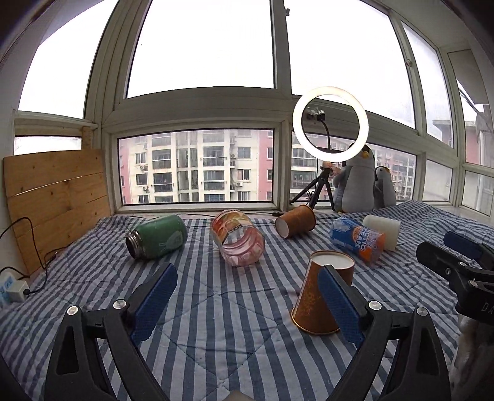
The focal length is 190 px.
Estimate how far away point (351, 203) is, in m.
0.66
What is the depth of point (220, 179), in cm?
74.1
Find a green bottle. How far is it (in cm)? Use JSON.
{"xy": [156, 237], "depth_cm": 33.7}
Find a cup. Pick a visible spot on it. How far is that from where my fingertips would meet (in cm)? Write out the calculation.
Where the fingertips would meet: at (247, 259), depth ≈ 13.1 cm
Cup: at (299, 220), depth ≈ 45.1 cm
Forward = object depth - fingertip depth = 45.1 - 13.1 = 32.0 cm
Right of the fingertips ≈ 12.6 cm
Down from the fingertips ≈ -0.9 cm
Straight-line distance = √(forward² + right² + down²) = √(32.0² + 12.6² + (-0.9)²) = 34.4 cm
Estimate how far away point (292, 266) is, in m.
0.34
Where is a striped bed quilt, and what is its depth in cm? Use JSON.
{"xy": [225, 333], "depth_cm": 18.9}
